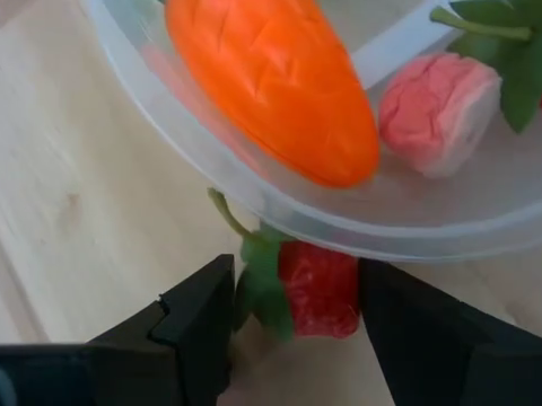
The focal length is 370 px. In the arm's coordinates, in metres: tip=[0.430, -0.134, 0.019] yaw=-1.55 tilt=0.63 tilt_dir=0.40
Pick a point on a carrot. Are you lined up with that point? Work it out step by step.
Carrot: pixel (278, 84)
Spot straight below the gripper: (297, 269)
Gap right in the picture ~ 0.004 m
Gap up in the picture ~ 0.039 m
Picture right, in the arm's axes = (cos(yaw), sin(yaw)) = (cos(-1.55), sin(-1.55)) = (0.021, -1.000)
Picture up, in the arm's axes = (-sin(yaw), cos(yaw)) = (1.000, 0.021)
Move = gap right * picture right + gap up * picture up = 0.004 * (0.021, -1.000) + 0.039 * (1.000, 0.021) = (0.039, -0.003) m
Target = tip + move = (0.430, -0.134) + (0.039, -0.003) = (0.469, -0.137) m
Length of the move = sqrt(0.039**2 + (-0.003)**2) = 0.039 m
Lined up (within 0.02 m)? 0.039 >= 0.02, so no
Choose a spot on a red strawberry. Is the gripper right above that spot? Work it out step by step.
Red strawberry: pixel (317, 287)
Spot straight below the gripper: (297, 269)
Gap right in the picture ~ 0.007 m
Gap up in the picture ~ -0.005 m
Picture right, in the arm's axes = (cos(yaw), sin(yaw)) = (cos(-1.55), sin(-1.55)) = (0.021, -1.000)
Picture up, in the arm's axes = (-sin(yaw), cos(yaw)) = (1.000, 0.021)
Move = gap right * picture right + gap up * picture up = 0.007 * (0.021, -1.000) + (-0.005) * (1.000, 0.021) = (-0.005, -0.007) m
Target = tip + move = (0.430, -0.134) + (-0.005, -0.007) = (0.425, -0.141) m
Length of the move = sqrt((-0.005)**2 + (-0.007)**2) = 0.009 m
Lined up (within 0.02 m)? 0.009 < 0.02, so yes
